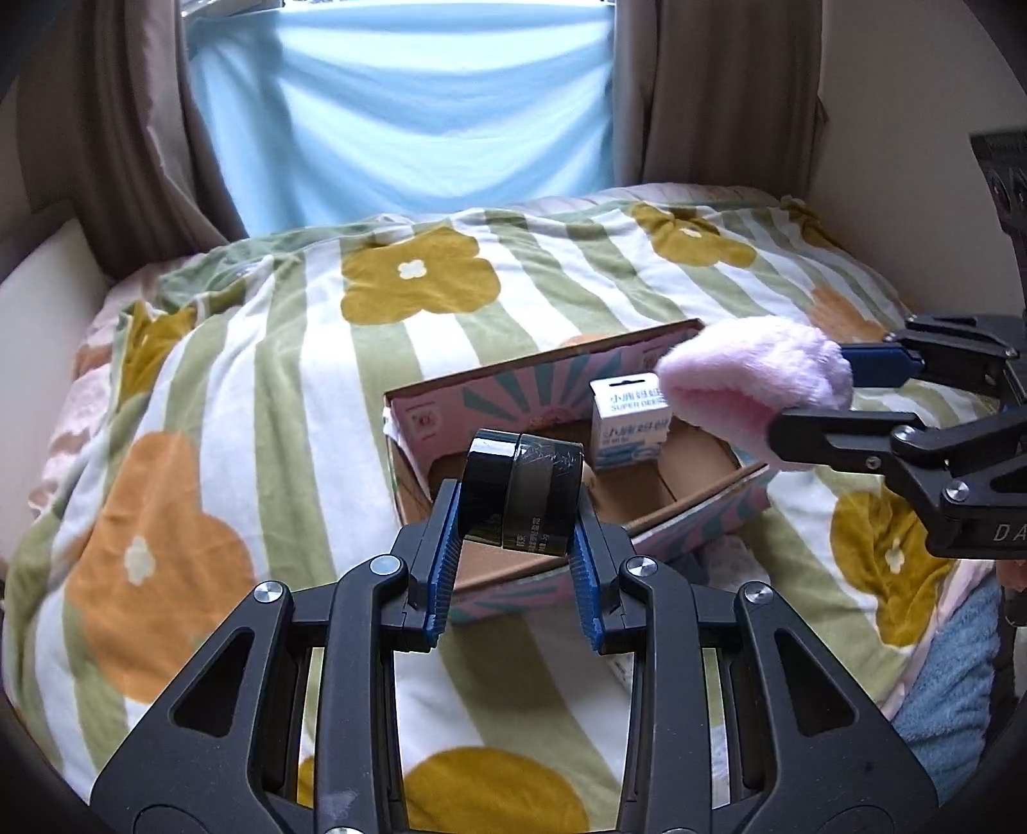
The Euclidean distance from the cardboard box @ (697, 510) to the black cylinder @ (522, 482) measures 0.202 meters.
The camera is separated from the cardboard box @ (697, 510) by 0.248 meters.
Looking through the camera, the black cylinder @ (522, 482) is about 0.102 meters away.
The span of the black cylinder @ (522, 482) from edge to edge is 0.031 meters.
